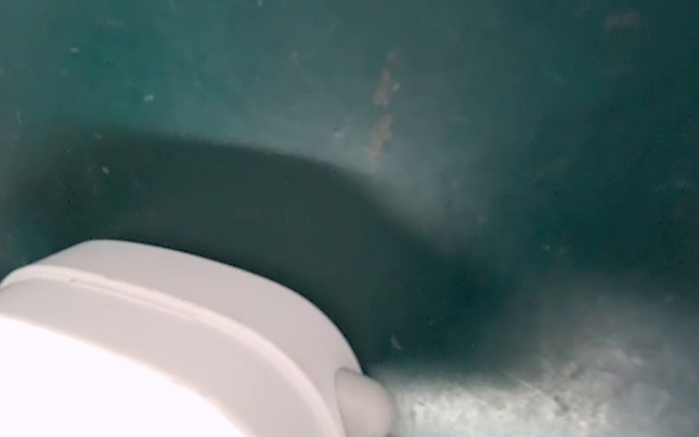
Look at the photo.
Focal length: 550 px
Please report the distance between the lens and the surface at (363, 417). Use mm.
That's 106 millimetres.
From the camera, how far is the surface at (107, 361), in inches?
About 3 inches from the camera.
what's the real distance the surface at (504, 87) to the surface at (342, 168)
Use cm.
3 centimetres or so.
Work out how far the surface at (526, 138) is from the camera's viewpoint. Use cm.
I'd say 10 centimetres.
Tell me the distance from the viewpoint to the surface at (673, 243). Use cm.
Maybe 10 centimetres.
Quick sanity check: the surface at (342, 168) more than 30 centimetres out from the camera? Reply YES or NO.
NO
